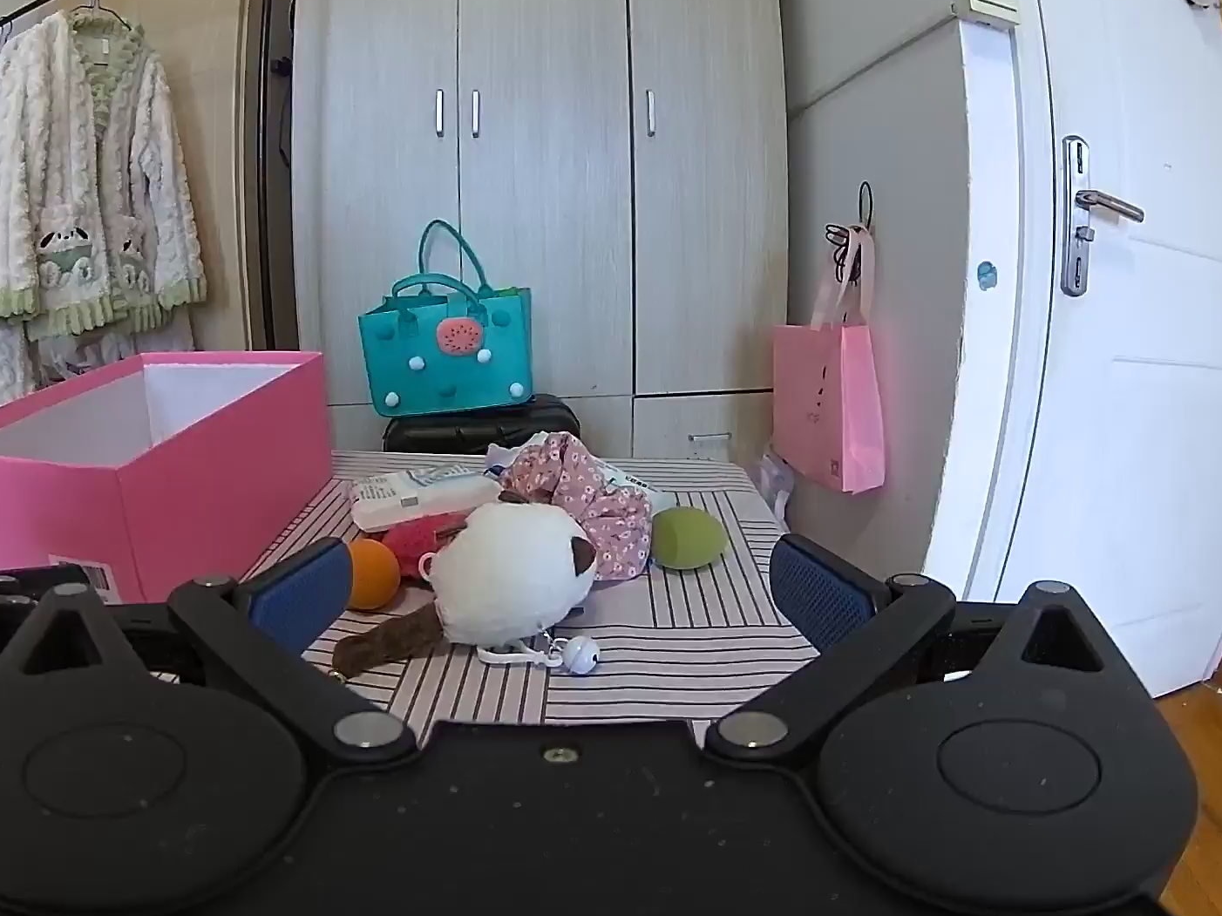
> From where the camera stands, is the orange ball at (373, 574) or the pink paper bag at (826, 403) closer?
orange ball
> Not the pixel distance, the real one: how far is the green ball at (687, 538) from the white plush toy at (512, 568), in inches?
5.2
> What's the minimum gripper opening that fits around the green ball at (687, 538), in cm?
4.8
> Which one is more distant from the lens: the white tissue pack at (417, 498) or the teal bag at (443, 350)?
teal bag
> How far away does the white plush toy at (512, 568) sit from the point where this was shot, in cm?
29.8
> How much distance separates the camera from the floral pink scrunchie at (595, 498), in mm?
386
